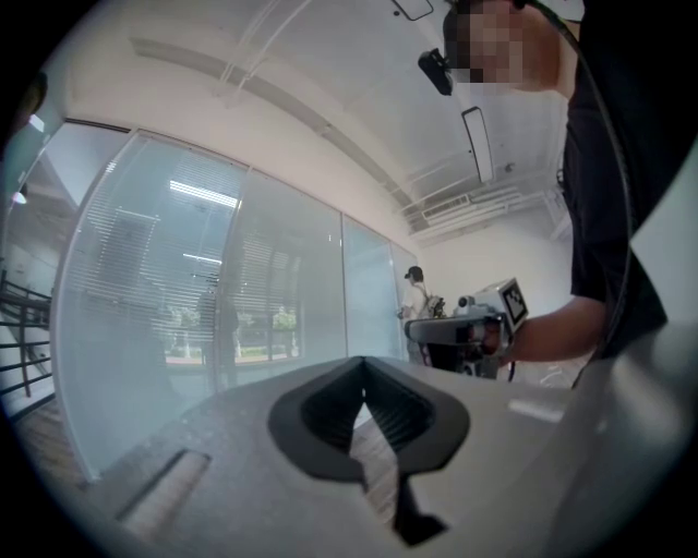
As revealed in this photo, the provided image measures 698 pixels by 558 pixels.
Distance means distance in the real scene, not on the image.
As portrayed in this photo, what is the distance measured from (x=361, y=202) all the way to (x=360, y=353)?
1960 millimetres

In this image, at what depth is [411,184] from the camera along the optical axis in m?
2.758

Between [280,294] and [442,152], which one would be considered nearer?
[280,294]

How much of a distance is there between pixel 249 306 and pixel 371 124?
8.295 feet

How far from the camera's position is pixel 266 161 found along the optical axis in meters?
1.237

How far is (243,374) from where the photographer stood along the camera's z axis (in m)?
0.799

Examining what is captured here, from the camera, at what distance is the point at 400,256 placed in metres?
2.709

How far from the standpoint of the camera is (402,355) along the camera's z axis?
6.672ft

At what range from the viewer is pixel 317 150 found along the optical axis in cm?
181.8

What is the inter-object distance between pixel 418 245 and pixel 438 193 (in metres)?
1.202

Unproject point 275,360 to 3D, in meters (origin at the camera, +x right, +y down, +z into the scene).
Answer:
(-0.518, 0.563, 0.964)

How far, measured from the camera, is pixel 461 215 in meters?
2.610

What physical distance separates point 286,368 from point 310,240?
105.4 cm

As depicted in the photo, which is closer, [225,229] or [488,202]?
[225,229]

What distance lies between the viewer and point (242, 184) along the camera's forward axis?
41.58 inches

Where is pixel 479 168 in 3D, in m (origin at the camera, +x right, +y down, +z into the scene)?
(1.595, -1.364, 1.568)

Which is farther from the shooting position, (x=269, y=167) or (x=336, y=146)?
(x=336, y=146)

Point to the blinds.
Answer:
(143, 283)
